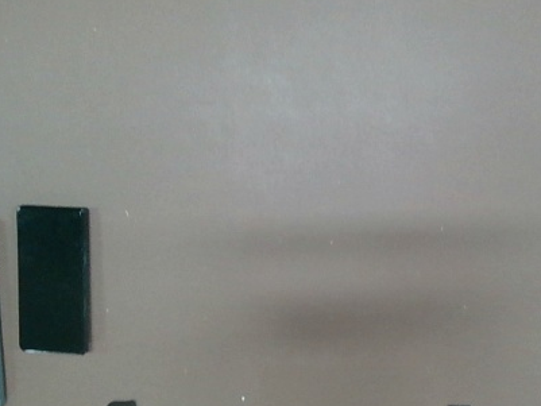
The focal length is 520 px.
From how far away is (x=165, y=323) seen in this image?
22.34 inches

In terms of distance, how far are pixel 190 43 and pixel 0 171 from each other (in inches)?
9.39

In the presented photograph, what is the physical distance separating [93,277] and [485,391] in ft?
1.43

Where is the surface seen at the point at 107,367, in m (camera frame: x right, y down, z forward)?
(-0.175, 0.179, 0.580)

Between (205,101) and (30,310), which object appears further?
(30,310)

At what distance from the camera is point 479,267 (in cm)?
51.9

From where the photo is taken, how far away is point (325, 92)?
20.64 inches

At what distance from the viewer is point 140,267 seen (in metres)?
0.56

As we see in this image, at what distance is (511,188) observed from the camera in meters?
0.51

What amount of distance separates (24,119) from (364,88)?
1.138 feet

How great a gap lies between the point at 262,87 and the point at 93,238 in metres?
0.24

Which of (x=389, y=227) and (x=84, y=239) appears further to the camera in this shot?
(x=84, y=239)

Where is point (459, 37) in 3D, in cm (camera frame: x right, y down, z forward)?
(18.6, -16.4, 50.3)

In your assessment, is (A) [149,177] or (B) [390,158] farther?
(A) [149,177]

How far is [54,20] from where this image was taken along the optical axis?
0.55 meters

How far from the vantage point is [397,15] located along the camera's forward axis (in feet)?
1.67

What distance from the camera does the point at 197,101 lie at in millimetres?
542

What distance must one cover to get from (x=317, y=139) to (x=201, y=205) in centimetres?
13.7

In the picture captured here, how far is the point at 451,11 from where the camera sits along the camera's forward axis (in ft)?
1.65

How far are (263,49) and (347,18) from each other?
88mm

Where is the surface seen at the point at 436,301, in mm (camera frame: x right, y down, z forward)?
(174, 103, 528)
